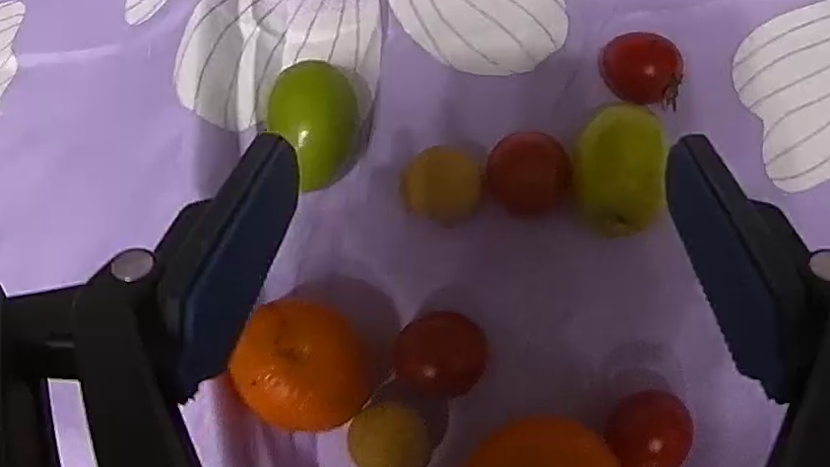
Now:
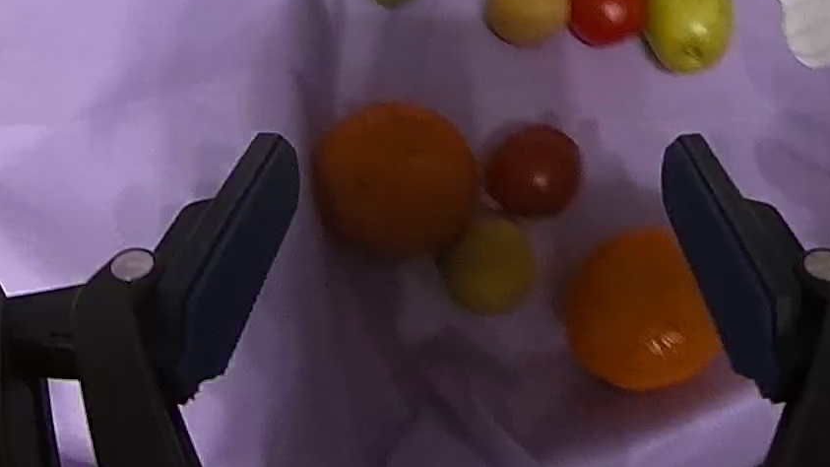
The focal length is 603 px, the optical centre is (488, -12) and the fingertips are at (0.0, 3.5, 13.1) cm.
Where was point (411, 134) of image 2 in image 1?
[295, 335]
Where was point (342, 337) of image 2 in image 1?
out of view
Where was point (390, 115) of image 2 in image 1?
[278, 319]
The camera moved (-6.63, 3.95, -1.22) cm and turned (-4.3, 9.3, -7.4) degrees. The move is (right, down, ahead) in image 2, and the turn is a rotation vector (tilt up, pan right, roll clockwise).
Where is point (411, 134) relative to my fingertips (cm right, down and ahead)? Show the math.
In image 1: (295, 335)
Lens distortion: too large to triangulate
Depth ≈ 14.4 cm
Right of the camera = (x - centre x) · depth / focal length = (411 - 488) · 14.4 / 603 = -1.8 cm
Down from the camera = (y - centre y) · depth / focal length = (134 - (-12)) · 14.4 / 603 = 3.5 cm
Offset = (right, down, depth) - fingertips = (-1.8, 3.5, 14.4) - (0.0, 3.5, 13.1) = (-1.8, 0.0, 1.3) cm
Would the fingertips close on that exact spot? maybe
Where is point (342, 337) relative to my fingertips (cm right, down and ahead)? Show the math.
In image 1: out of view, so can't triangulate
Depth ≈ 12.8 cm
Right of the camera ≈ -3.6 cm
Down from the camera ≈ 8.6 cm
Offset = (right, down, depth) - fingertips = (-3.6, 8.6, 12.8) - (0.0, 3.5, 13.1) = (-3.6, 5.1, -0.3) cm
Would the fingertips close on that exact spot? no
